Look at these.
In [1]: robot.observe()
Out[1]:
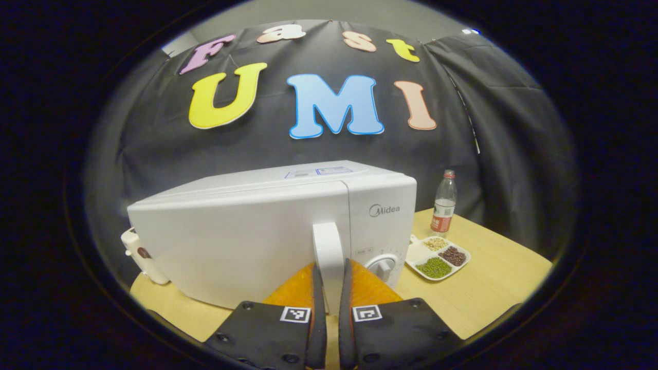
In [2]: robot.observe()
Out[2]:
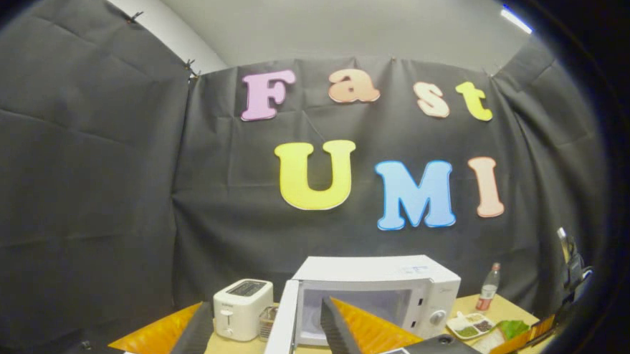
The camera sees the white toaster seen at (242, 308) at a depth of 0.515 m.
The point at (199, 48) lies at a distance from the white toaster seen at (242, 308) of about 3.032 m.
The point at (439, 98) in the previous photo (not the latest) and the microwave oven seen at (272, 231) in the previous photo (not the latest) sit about 1.026 m from each other.
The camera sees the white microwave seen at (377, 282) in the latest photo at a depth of 0.486 m.
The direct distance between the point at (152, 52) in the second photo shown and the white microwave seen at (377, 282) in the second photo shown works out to 1.518 m.
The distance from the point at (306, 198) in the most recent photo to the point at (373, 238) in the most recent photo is 0.345 m.
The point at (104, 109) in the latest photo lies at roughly 0.584 m from the camera.
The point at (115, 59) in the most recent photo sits 0.610 m from the camera.
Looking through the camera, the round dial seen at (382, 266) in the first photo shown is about 0.159 m away.
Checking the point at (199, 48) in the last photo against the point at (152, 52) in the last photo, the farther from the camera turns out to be the point at (199, 48) in the last photo.
